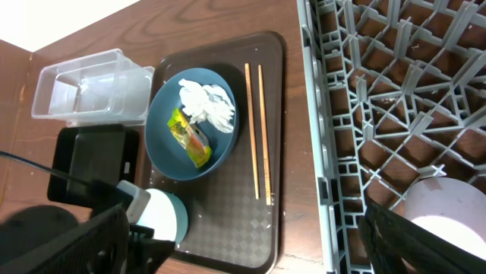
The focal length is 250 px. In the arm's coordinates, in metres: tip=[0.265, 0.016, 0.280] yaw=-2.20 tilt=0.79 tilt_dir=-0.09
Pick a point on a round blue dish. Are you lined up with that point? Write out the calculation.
Round blue dish: at (168, 154)
Where the gripper would land if it went straight down: (324, 205)
Error right in the picture ≈ -0.298 m
Error up in the picture ≈ 0.083 m
Picture right, in the arm's axes = (cos(yaw), sin(yaw)) = (cos(-2.20), sin(-2.20)) = (-0.589, -0.808)
Picture up, in the arm's axes = (-sin(yaw), cos(yaw)) = (0.808, -0.589)
Move = error right × picture right + error up × picture up = -0.298 × (-0.589, -0.808) + 0.083 × (0.808, -0.589) = (0.243, 0.192) m
Target = tip + move = (0.265, 0.016) + (0.243, 0.192) = (0.508, 0.208) m
Distance to move = √(0.243² + 0.192²) = 0.310 m
Lined up (within 0.02 m)? 0.310 ≥ 0.02, so no
